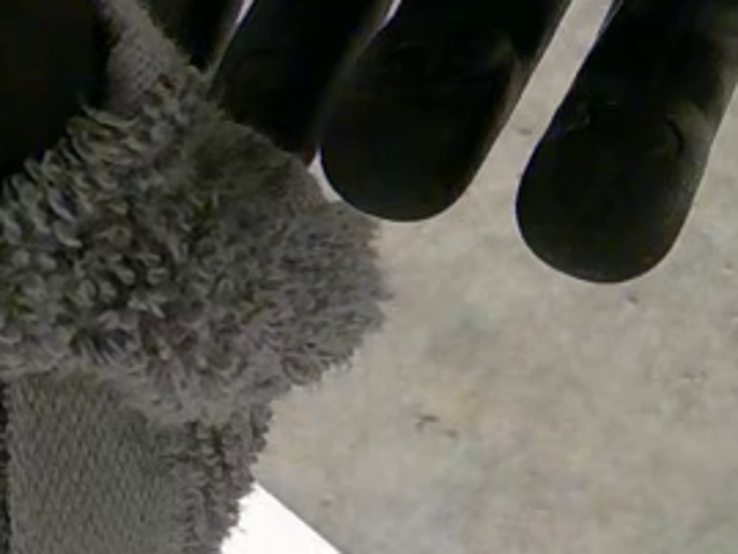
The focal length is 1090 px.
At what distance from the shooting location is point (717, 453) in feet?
2.230

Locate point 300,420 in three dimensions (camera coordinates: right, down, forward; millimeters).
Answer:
(-46, 94, 710)

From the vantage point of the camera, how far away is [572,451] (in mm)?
691

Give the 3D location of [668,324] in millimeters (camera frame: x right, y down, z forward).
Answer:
(178, 29, 671)

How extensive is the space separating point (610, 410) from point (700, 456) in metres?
0.060

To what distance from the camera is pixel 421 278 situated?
686 mm

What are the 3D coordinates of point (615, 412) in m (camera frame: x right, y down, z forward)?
(0.151, 0.084, 0.684)

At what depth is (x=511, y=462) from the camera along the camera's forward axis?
2.287 ft

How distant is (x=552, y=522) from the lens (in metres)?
0.699

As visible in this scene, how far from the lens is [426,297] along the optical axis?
2.256ft

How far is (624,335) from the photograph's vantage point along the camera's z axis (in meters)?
0.676

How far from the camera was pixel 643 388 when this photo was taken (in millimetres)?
679

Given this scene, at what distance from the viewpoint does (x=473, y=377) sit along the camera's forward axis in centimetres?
69.2
